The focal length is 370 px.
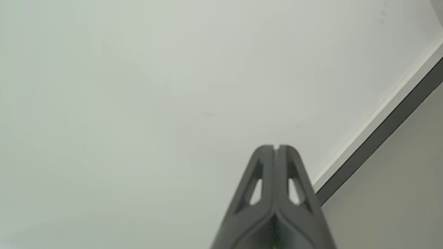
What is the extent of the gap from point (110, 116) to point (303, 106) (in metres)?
0.385

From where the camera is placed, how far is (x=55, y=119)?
792 millimetres

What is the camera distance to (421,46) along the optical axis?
0.652m

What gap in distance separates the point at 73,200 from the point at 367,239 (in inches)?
26.11

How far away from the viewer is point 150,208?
90.3 cm

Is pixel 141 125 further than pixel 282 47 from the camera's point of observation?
Yes

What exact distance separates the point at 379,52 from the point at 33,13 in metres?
0.617

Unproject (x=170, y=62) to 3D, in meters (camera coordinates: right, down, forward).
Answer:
(-0.092, -0.115, 0.711)

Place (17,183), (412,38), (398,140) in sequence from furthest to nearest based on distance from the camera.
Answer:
(17,183)
(398,140)
(412,38)

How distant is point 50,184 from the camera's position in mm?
883

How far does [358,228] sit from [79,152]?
61.4 cm

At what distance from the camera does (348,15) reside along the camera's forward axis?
0.637m

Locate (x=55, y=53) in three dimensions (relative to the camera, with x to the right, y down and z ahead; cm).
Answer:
(-29.7, -12.8, 72.0)

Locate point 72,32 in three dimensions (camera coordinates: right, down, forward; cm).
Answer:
(-25.9, -16.2, 69.6)

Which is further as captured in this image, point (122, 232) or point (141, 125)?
point (122, 232)

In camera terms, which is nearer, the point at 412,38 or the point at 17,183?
the point at 412,38

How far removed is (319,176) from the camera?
0.816 m

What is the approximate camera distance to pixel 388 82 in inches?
27.40

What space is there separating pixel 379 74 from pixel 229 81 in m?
0.295

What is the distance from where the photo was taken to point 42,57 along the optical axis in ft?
2.378

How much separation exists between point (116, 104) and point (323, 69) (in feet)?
1.343

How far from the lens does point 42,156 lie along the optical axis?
84.4 centimetres

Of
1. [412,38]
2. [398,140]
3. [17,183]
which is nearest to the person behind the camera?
[412,38]
